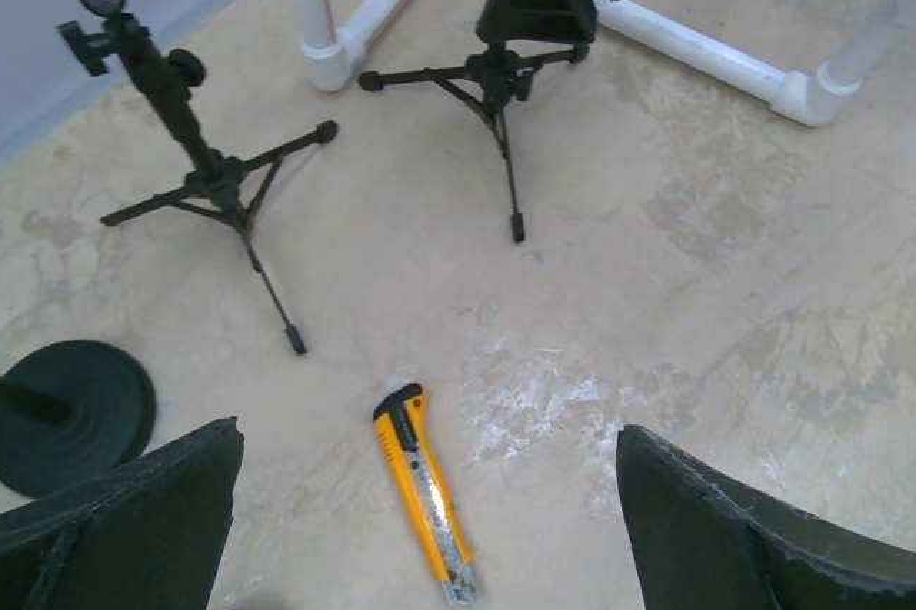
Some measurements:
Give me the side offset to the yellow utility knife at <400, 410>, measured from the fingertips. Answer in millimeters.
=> Looks like 33mm left.
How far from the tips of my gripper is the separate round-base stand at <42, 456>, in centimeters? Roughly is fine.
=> 36cm.
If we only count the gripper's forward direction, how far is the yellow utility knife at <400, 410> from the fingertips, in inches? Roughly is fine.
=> The yellow utility knife at <400, 410>: 6in.
